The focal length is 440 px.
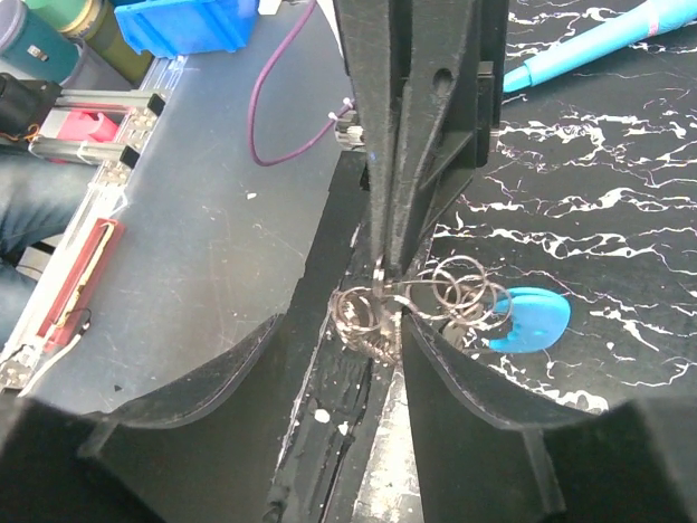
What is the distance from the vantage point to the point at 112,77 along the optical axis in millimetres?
1997

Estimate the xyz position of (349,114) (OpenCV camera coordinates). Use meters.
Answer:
(0.001, -0.208, 0.624)

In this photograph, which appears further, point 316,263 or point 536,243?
point 316,263

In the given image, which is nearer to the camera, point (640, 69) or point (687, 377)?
point (687, 377)

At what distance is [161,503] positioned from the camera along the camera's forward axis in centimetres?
5.7

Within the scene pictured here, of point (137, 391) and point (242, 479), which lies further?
point (137, 391)

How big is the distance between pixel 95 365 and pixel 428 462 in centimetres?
64.3

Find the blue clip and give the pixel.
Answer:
[530, 317]

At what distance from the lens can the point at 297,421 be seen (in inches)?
19.31

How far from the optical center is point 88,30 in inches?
73.36

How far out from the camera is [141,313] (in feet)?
2.04

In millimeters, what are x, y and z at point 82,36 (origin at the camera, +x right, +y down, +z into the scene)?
(-1125, -950, 1845)

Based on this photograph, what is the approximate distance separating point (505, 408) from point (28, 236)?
1.03 metres

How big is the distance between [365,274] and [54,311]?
0.47m

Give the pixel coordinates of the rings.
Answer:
[343, 320]

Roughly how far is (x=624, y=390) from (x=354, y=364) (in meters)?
0.27

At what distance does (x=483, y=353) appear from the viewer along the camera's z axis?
1.478ft

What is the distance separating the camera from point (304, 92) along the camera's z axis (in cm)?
67.3

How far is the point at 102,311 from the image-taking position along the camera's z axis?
0.65m
